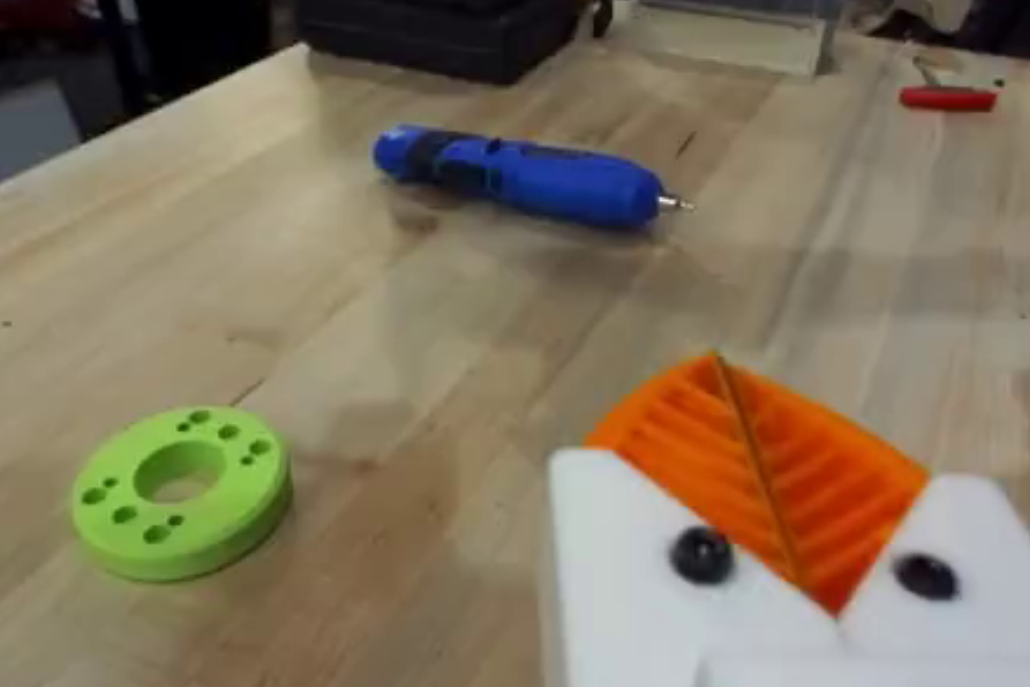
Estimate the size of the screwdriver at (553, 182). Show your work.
True size ≈ 22.6 cm
Opposite edges: (373, 153), (690, 205)
Apparent size = √((690 − 373)² + (205 − 153)²) = 321 px
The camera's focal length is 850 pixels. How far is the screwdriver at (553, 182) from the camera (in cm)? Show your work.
Depth = focal length × true size ÷ apparent size = 850 × 22.6 ÷ 321 = 59.8 cm
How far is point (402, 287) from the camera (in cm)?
51.9
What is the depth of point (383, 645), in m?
0.33
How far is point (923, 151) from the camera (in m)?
0.67
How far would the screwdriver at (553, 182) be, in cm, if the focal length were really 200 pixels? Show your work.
Depth = focal length × true size ÷ apparent size = 200 × 22.6 ÷ 321 = 14.1 cm
